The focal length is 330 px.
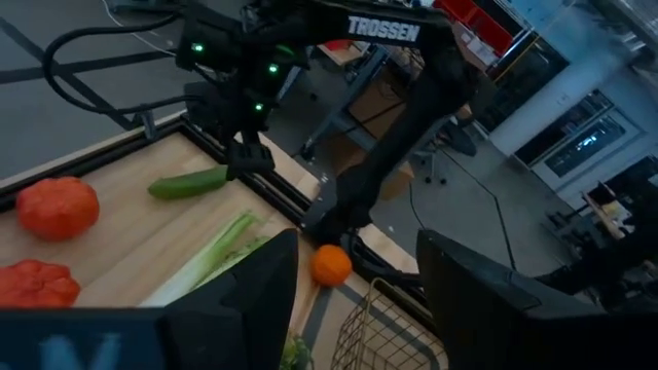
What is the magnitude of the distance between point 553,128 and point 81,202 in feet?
21.07

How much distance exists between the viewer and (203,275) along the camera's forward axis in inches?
18.04

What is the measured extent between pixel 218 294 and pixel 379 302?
66.3 centimetres

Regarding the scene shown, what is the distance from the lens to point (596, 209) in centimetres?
476.9

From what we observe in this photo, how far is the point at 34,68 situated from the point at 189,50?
1852 millimetres

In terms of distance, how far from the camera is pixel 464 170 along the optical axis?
15.307 ft

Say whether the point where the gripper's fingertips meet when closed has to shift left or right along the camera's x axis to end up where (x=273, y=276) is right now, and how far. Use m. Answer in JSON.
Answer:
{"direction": "left", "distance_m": 0.023}

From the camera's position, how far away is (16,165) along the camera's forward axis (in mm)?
1263

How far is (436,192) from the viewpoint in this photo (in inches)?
139.94

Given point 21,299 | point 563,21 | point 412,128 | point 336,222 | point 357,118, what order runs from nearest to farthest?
1. point 21,299
2. point 412,128
3. point 336,222
4. point 357,118
5. point 563,21

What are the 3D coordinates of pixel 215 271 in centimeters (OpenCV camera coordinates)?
(-16.5, 11.9, 47.4)

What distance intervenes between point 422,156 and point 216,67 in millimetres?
3585

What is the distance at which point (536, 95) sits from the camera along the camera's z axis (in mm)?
5101

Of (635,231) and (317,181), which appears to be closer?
(635,231)

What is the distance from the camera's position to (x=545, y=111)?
16.966ft

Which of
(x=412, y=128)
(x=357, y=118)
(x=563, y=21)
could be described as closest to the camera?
(x=412, y=128)

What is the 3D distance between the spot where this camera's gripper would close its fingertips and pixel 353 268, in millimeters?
606

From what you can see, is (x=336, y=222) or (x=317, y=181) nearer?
(x=336, y=222)

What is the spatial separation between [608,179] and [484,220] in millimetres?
3058

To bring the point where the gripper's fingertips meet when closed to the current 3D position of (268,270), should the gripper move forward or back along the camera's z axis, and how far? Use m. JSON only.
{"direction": "back", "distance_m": 0.036}

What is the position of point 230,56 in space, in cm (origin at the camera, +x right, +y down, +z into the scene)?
(-11.2, -14.8, 37.1)

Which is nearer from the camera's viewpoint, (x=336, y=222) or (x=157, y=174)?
(x=157, y=174)

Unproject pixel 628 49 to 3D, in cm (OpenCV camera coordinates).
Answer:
(414.1, -192.6, 459.1)

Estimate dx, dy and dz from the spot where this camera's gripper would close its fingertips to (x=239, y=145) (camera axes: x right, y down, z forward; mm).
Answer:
(-128, -74, 315)

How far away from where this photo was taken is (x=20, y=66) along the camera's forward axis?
156.4 cm

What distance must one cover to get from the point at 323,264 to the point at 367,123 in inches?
72.32

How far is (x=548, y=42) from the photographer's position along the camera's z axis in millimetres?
4759
